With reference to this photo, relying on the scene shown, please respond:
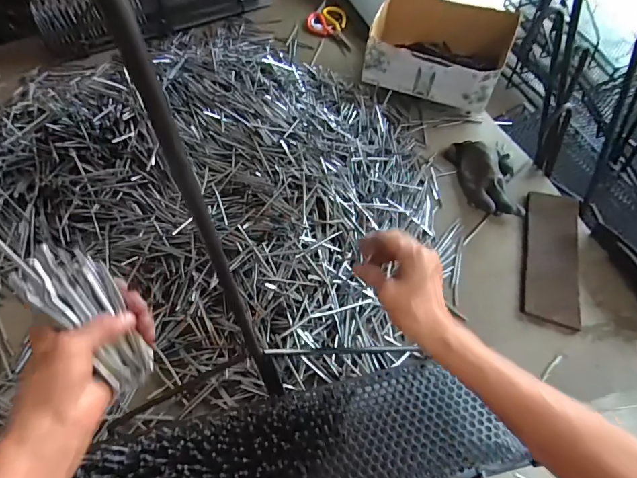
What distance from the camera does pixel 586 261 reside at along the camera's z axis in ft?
2.314

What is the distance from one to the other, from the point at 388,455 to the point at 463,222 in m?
0.409

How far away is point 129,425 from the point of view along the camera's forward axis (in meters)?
0.576

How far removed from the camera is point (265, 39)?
1067mm

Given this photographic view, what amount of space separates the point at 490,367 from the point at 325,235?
0.364 metres

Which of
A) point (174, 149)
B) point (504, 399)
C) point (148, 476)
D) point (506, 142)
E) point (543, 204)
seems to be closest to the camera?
point (174, 149)

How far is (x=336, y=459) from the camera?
59.5 cm

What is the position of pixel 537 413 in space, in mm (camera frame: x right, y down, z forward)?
(181, 145, 346)

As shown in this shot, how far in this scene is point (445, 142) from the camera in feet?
2.821

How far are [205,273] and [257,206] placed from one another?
14.7cm

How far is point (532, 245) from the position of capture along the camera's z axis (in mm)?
713

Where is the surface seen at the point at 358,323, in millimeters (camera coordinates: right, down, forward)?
(61, 132, 637)

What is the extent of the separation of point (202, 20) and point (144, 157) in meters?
0.602

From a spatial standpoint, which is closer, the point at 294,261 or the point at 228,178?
the point at 294,261

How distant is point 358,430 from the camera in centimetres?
60.9

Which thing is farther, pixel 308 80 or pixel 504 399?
pixel 308 80

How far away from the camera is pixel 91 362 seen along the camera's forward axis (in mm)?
317

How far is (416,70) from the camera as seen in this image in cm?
84.1

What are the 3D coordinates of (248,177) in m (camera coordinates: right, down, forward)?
(-0.129, -0.112, 0.734)

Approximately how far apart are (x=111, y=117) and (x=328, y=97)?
0.419m

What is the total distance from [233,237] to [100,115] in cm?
35.1

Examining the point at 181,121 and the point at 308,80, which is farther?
the point at 308,80

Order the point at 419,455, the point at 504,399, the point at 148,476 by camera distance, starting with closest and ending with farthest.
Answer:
the point at 504,399 → the point at 148,476 → the point at 419,455
